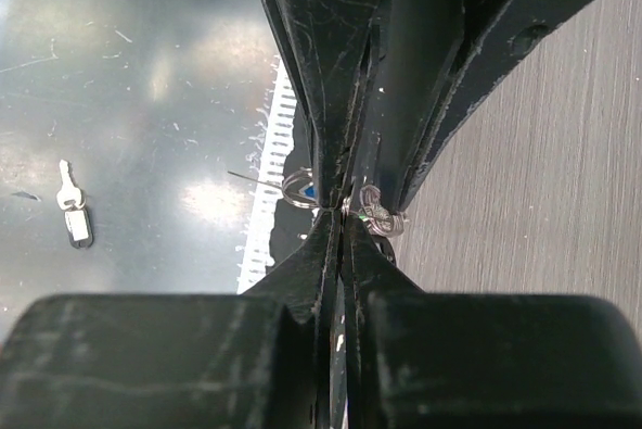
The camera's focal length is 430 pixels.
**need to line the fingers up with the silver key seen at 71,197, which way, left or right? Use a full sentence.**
To bring the tool in line with the silver key seen at 71,197, nudge it left.

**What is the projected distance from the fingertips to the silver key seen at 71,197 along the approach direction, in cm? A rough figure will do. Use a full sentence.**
The remaining forward travel before the fingers are even with the silver key seen at 71,197 is 19cm.

